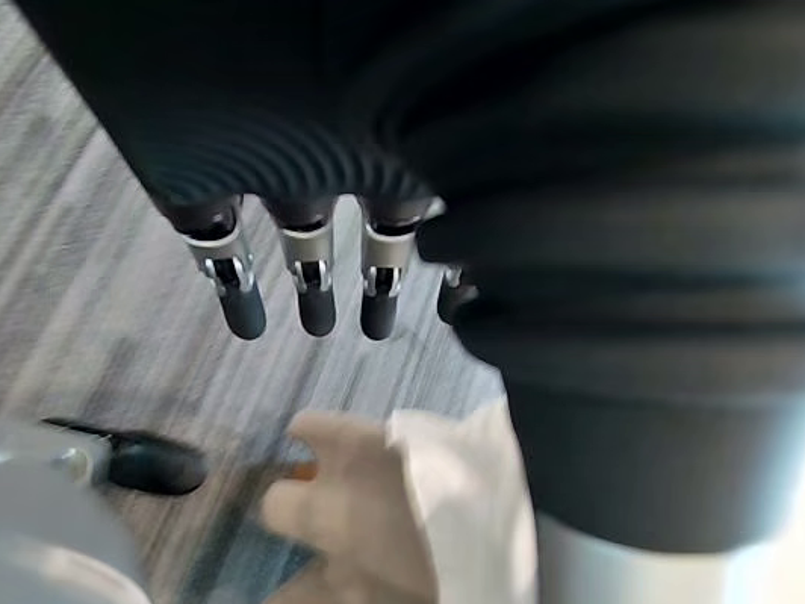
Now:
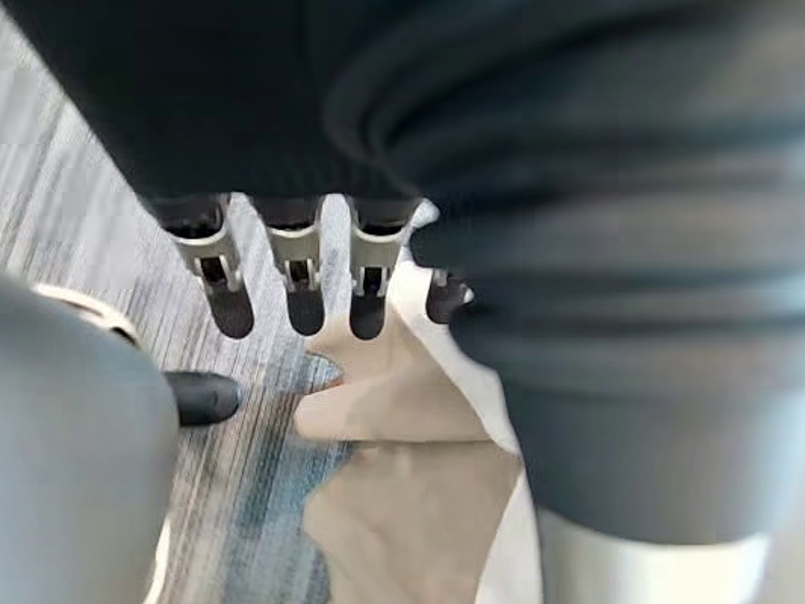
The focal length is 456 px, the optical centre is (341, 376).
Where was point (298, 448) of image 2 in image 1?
[258, 526]
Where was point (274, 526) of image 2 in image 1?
[219, 603]
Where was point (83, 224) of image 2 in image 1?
[78, 276]
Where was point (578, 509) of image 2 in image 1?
on the gripper
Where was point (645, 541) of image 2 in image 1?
on the gripper
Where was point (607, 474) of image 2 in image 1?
on the gripper
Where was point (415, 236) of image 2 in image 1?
on the gripper
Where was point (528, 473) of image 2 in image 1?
on the gripper
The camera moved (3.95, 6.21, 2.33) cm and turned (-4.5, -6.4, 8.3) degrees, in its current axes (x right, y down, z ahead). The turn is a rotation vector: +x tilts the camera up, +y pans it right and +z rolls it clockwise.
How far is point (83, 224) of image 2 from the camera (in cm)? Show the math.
Same point in image 1: (78, 276)
Lens distortion: small
Corrected for the turn = (78, 276) rotated by (4.5, 6.4, -8.3) degrees = (125, 279)
Disparity in y = 279 − 224 = 55 px
Pixels from centre = 279 − 376 = -97 px
Depth = (focal length × move down − pixels from centre × move ahead) ÷ disparity = (456 × 6.21 − (-97) × 2.33) ÷ 55 = (2831.76 − (-226.01)) ÷ 55 = 3057.77 ÷ 55 = 55.6 cm
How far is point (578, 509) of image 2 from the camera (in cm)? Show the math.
Same point in image 1: it moves with the camera, so can't triangulate
Depth by eye ≈ 6.5 cm
